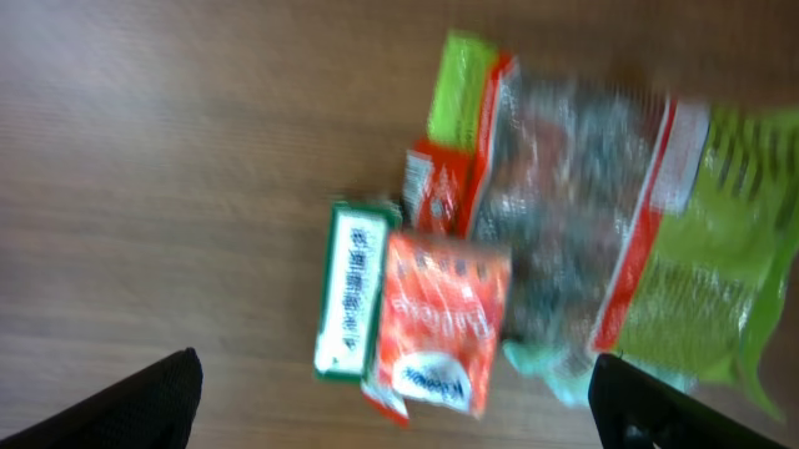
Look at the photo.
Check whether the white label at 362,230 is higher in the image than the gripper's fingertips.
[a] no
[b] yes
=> b
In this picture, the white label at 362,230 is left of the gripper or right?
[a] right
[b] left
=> b
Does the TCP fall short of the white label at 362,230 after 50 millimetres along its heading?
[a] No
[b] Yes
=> b
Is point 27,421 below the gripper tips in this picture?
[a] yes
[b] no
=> a
